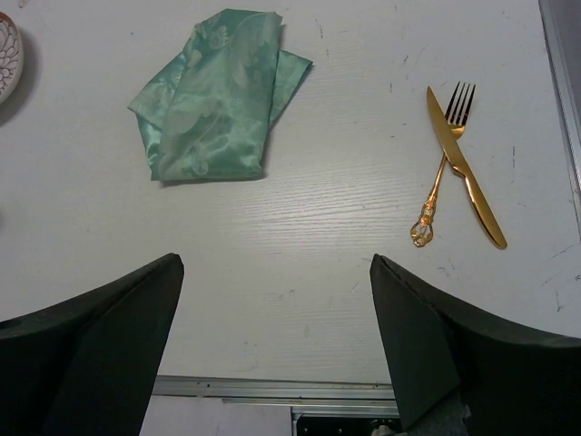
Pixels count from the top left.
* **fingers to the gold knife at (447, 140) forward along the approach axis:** 27.2 cm
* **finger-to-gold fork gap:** 32.0 cm
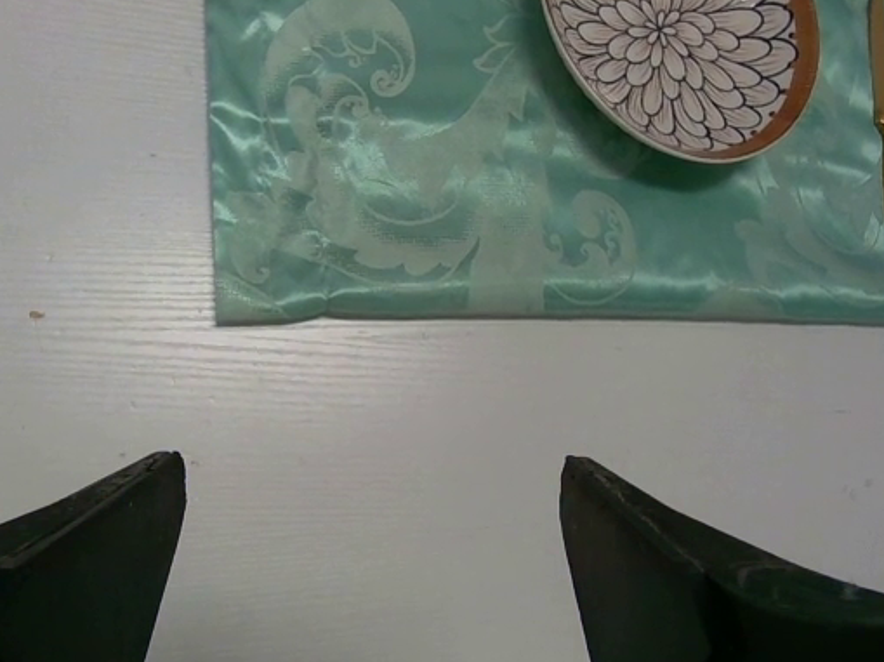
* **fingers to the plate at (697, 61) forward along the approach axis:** 37.8 cm
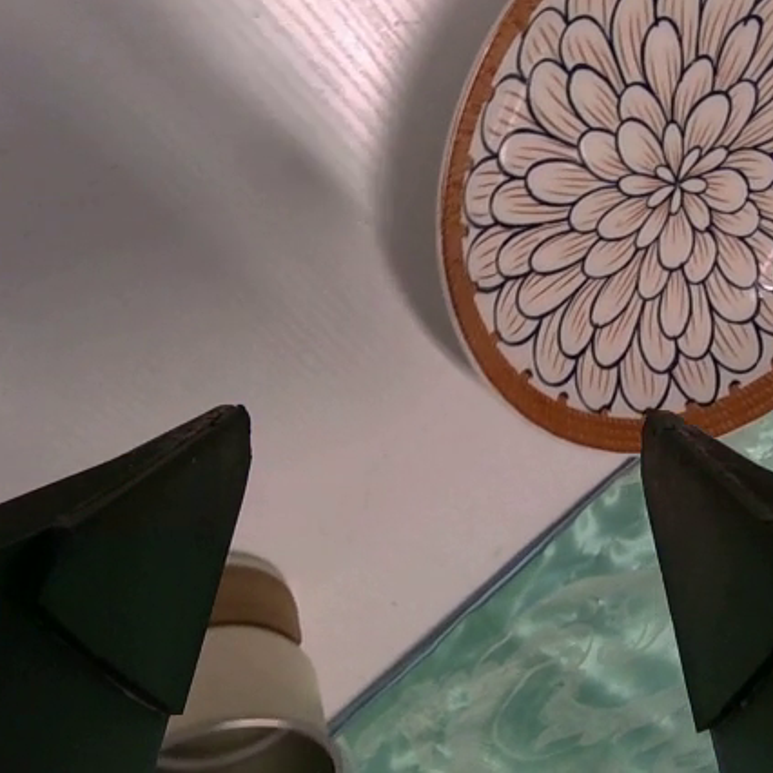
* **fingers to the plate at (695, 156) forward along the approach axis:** 14.0 cm
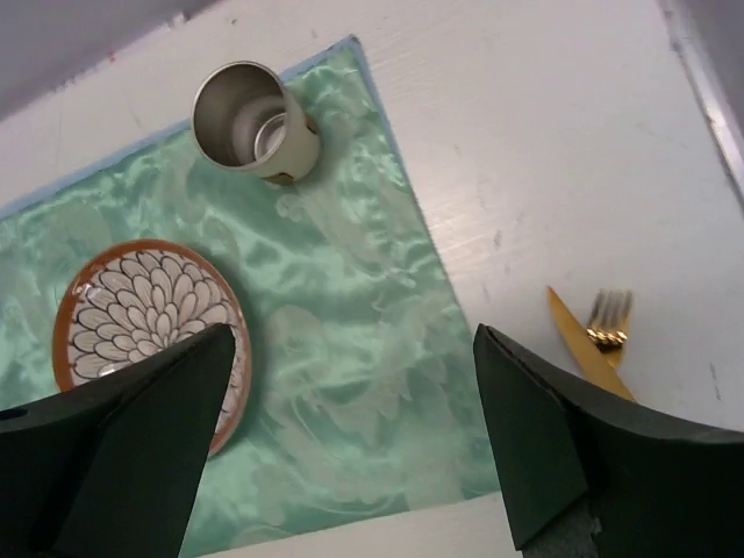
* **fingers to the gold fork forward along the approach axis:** 12.0 cm
